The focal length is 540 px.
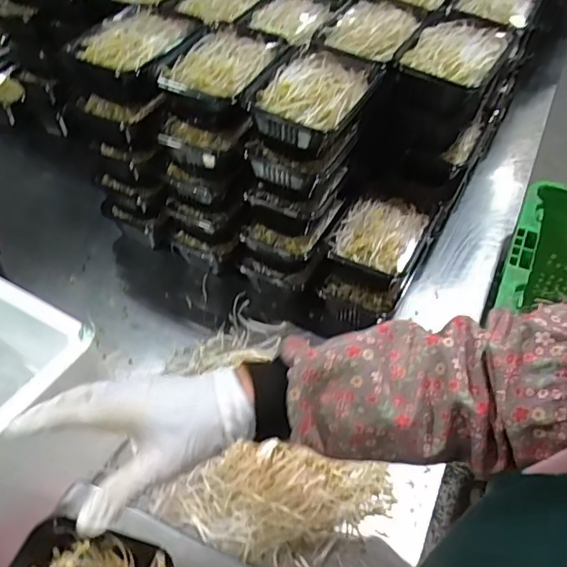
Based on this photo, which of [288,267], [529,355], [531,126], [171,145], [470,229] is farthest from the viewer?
[531,126]

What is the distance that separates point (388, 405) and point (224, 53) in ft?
1.632

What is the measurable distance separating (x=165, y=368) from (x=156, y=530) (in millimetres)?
268

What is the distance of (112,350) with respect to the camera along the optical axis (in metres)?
0.754

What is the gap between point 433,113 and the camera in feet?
2.302

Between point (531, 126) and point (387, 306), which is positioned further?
point (531, 126)

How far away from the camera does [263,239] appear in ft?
2.495

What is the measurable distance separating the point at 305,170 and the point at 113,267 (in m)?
0.380

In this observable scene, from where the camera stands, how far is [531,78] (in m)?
1.320

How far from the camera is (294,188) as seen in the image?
68.7 cm

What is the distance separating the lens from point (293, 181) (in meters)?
0.666

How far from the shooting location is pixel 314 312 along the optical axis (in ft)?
2.657

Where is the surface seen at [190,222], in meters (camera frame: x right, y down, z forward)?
(-0.132, -0.087, 0.775)

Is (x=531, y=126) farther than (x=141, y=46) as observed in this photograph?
Yes

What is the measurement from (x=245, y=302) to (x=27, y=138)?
0.668 meters

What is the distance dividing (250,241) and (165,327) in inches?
7.13

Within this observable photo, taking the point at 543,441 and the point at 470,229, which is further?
the point at 470,229

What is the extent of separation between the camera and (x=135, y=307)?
0.815 m

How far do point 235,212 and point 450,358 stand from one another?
448 mm

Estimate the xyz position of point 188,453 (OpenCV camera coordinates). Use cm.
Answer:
(-6.2, 11.0, 35.2)

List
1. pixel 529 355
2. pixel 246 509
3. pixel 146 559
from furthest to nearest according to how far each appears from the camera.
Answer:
pixel 246 509 → pixel 146 559 → pixel 529 355

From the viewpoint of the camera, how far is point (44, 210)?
0.956 metres

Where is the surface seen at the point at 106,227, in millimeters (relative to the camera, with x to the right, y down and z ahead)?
(-300, -94, 921)
